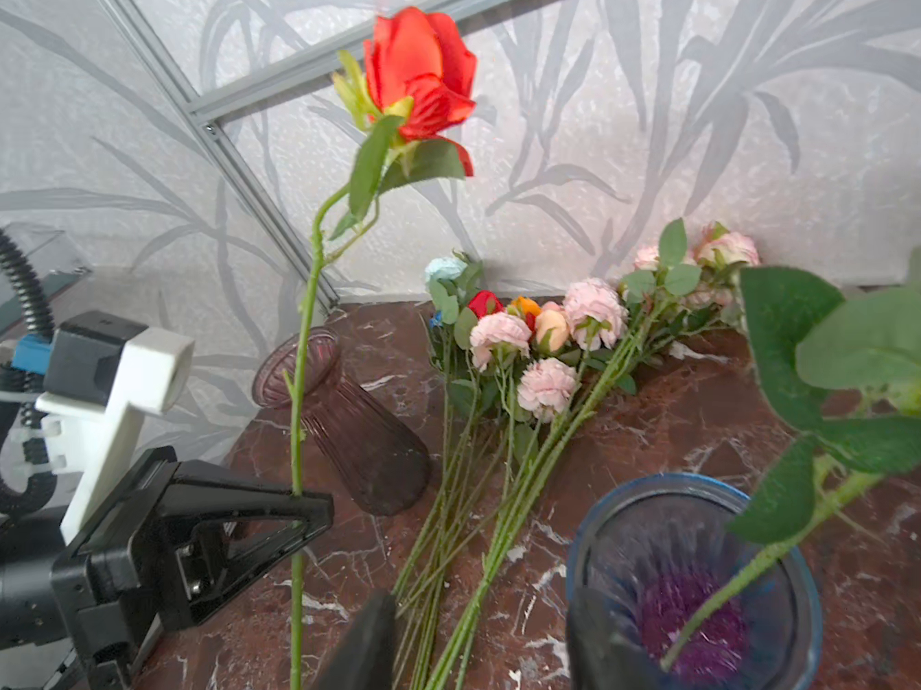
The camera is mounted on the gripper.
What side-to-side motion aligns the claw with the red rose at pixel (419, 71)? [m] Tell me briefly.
Roughly 0.025 m to the left.
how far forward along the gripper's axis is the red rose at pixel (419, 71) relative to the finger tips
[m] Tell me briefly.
Roughly 0.200 m.
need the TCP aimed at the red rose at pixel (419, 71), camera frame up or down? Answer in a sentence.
Shift up, then it points at the red rose at pixel (419, 71).
